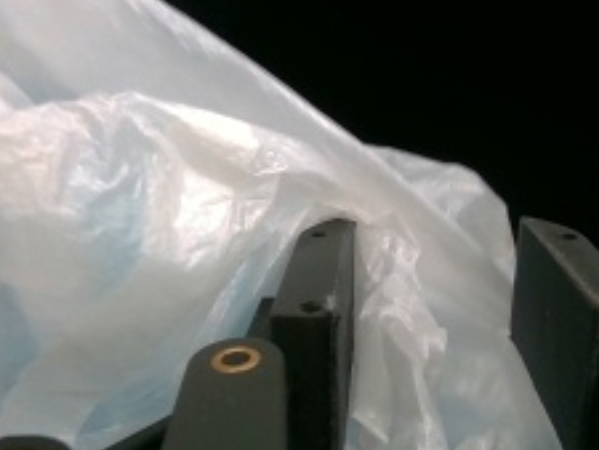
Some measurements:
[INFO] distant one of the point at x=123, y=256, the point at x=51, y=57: the point at x=51, y=57
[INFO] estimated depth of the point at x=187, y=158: 0.146 m
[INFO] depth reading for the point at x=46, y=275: 0.126 m
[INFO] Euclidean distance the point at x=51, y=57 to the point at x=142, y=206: 0.063 m
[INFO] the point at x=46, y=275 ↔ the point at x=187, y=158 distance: 0.041 m
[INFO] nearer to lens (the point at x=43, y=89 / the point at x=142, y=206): the point at x=142, y=206
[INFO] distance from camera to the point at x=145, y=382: 0.117 m
